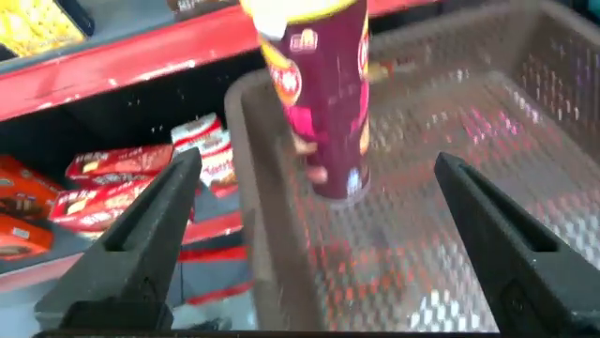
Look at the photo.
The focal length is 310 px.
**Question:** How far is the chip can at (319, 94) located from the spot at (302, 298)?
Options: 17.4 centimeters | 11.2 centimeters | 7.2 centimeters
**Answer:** 17.4 centimeters

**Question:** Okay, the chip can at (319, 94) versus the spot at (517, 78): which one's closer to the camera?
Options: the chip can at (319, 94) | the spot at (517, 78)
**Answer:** the chip can at (319, 94)

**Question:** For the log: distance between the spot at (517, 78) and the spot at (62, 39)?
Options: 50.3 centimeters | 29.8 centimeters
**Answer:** 50.3 centimeters

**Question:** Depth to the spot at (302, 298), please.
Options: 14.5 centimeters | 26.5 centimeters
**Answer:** 26.5 centimeters

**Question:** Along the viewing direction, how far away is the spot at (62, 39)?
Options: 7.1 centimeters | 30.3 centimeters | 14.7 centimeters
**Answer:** 30.3 centimeters

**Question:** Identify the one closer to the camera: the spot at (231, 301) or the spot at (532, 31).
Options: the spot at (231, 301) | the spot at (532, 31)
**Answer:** the spot at (532, 31)

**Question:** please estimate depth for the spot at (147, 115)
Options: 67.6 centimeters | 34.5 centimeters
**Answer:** 67.6 centimeters

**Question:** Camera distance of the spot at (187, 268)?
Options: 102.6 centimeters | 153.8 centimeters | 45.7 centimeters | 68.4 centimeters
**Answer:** 102.6 centimeters

